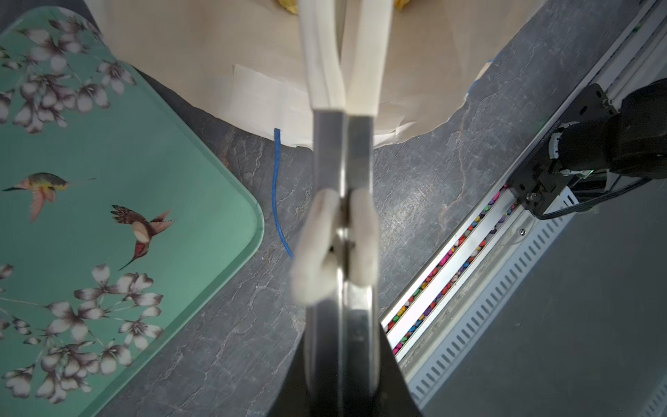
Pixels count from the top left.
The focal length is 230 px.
Question: Depth to the point at column 193, row 405, please.
1. 154 mm 2. 285 mm
Answer: 2

Question: Depth to the point at column 463, row 237, please.
1. 338 mm 2. 194 mm 3. 111 mm 4. 590 mm
Answer: 1

Question: Depth to the point at column 221, row 389, please.
1. 168 mm 2. 98 mm 3. 57 mm 4. 289 mm
Answer: 4

Question: Depth to the point at column 131, row 191, please.
1. 369 mm 2. 257 mm
Answer: 2

